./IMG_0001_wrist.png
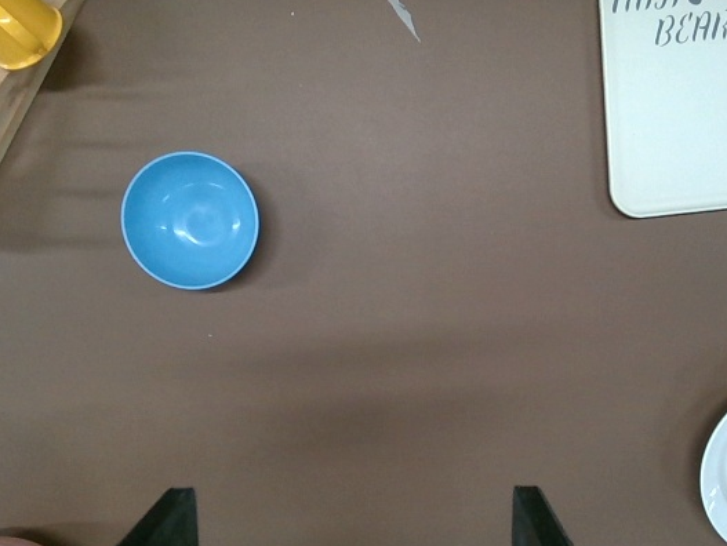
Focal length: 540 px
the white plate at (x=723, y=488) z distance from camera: 573 millimetres.
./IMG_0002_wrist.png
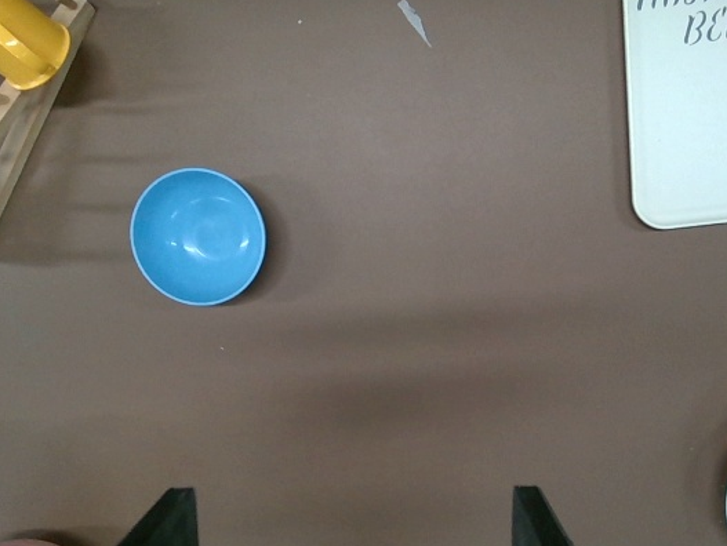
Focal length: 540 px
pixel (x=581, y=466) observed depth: 568 millimetres.
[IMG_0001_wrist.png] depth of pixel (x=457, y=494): 596 millimetres.
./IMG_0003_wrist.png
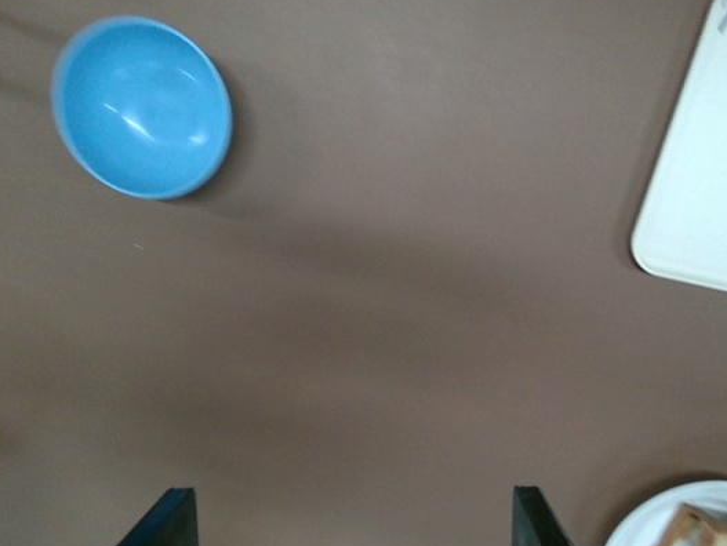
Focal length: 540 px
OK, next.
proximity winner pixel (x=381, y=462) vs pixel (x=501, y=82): Pixel (x=501, y=82).
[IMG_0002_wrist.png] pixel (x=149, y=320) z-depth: 598 millimetres.
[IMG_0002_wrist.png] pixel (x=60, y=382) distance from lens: 615 millimetres.
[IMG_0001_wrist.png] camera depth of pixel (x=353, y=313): 586 millimetres.
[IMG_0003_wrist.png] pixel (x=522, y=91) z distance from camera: 466 millimetres.
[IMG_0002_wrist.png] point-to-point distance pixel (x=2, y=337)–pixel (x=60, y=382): 82 millimetres.
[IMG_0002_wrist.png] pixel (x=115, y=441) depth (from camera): 617 millimetres.
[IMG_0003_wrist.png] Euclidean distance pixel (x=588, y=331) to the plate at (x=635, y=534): 243 millimetres.
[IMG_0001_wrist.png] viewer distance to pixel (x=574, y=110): 563 millimetres.
